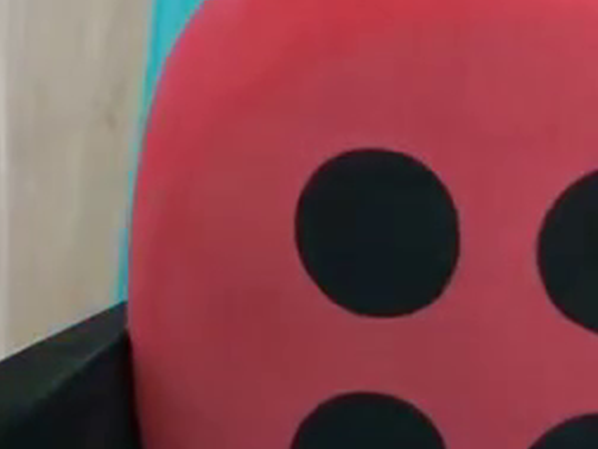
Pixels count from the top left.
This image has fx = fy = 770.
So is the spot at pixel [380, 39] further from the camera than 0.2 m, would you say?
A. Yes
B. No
B. No

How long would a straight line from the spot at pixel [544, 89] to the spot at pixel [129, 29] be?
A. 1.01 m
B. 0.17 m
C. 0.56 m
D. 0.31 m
B. 0.17 m

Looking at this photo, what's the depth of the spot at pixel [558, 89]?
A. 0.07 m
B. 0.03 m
A. 0.07 m

